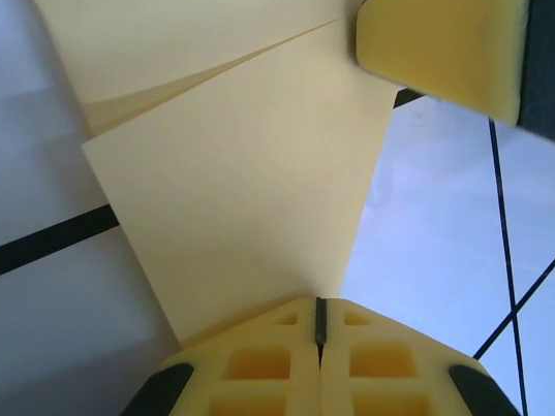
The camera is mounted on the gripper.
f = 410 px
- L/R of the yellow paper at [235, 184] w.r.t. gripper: left
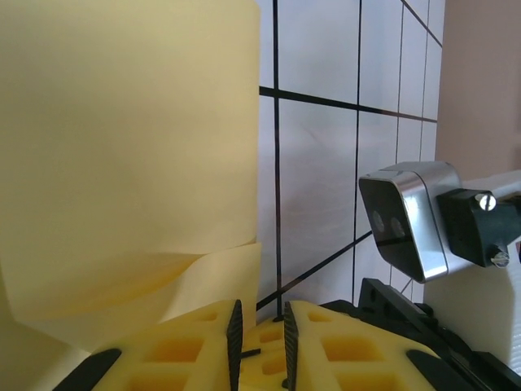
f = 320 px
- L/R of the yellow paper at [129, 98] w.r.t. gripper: left
